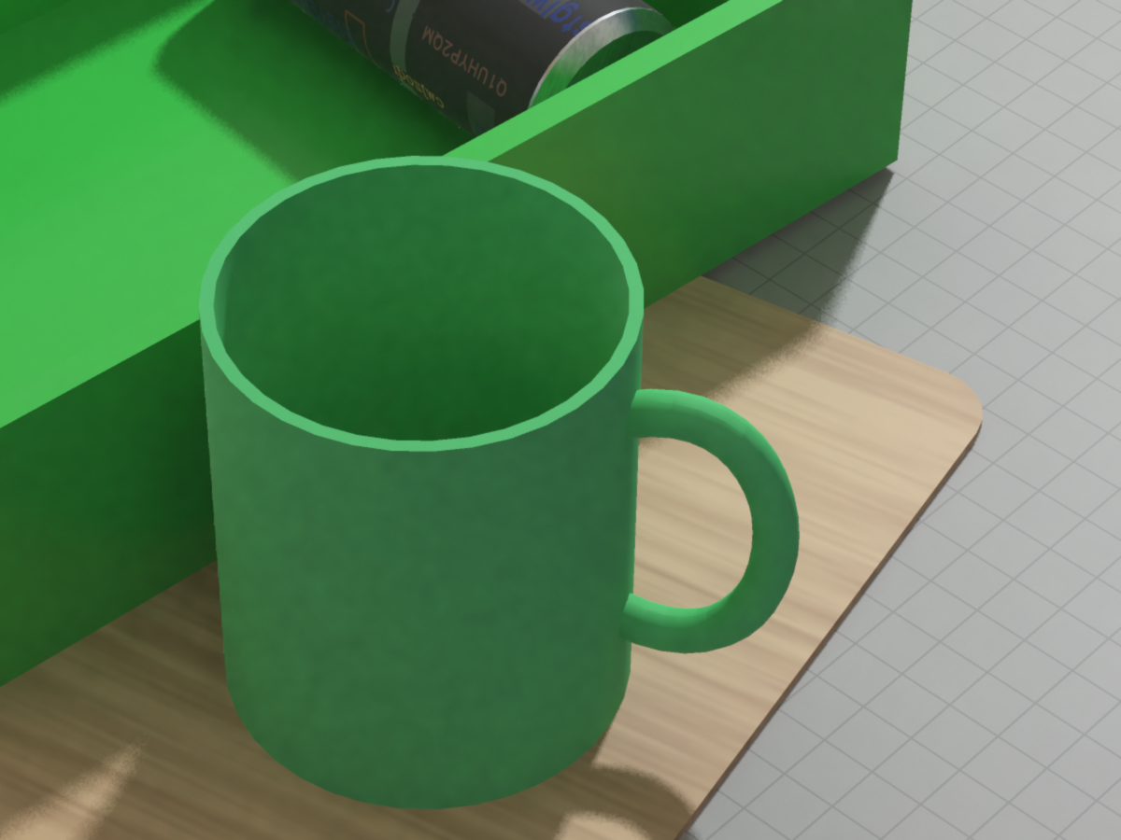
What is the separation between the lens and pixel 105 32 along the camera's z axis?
100.9 centimetres

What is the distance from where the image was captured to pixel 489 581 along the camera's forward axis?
2.525 ft

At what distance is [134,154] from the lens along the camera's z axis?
97.1cm

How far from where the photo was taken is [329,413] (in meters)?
0.85

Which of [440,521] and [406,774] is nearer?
[440,521]

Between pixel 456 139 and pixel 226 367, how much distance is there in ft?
0.76

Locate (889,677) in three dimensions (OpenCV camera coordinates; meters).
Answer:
(0.074, 0.058, 0.849)

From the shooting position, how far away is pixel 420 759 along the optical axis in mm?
804

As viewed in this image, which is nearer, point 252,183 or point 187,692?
point 187,692

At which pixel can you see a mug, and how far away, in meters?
(451, 550), 0.761 meters

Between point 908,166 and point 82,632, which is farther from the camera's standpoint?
point 908,166

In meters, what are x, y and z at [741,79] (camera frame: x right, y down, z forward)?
(0.044, -0.083, 0.910)

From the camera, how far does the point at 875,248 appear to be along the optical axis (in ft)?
3.14

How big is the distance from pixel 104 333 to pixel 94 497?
103 mm

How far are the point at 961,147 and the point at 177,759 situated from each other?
0.947ft

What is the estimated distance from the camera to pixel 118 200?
3.143 ft

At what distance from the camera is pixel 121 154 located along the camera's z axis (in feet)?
3.19

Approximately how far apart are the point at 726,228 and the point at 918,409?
7.1cm
